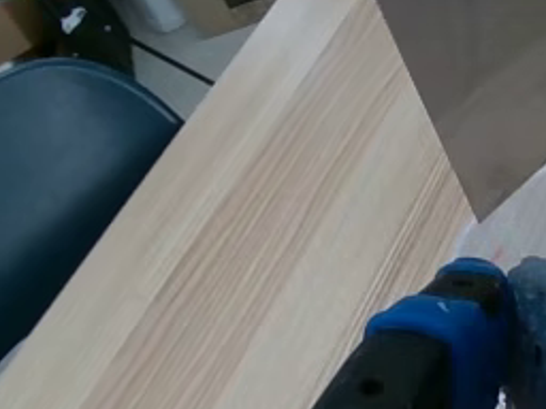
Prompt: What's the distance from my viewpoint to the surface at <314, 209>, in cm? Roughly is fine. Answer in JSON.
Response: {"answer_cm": 46}

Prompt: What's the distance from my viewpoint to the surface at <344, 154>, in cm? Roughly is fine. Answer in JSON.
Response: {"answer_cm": 48}

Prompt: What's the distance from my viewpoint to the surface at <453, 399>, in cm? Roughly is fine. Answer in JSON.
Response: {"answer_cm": 10}

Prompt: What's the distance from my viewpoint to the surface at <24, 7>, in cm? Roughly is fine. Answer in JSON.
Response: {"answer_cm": 216}

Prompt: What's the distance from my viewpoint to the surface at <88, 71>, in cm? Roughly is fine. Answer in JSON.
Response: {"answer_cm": 58}

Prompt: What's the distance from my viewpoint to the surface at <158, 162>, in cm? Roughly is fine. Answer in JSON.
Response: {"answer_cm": 56}

